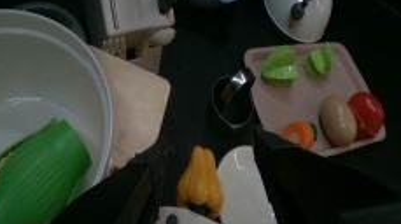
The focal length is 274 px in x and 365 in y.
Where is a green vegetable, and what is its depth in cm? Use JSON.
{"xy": [30, 176], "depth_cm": 20.1}
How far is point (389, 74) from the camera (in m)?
0.52
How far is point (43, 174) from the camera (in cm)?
20.5
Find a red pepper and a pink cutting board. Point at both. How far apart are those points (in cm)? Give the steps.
Red pepper: pixel (366, 112), depth ~ 39.9 cm
Pink cutting board: pixel (261, 102), depth ~ 40.3 cm
Difference in the image plane ~ 15.5 cm
Depth difference = 40.3 - 39.9 = 0.4 cm
Total distance = sqrt(difference in the image plane**2 + depth difference**2) = sqrt(15.5**2 + 0.4**2) = 15.5 cm
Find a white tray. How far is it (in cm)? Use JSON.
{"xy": [246, 202], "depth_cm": 33.3}
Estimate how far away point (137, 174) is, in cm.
10.4
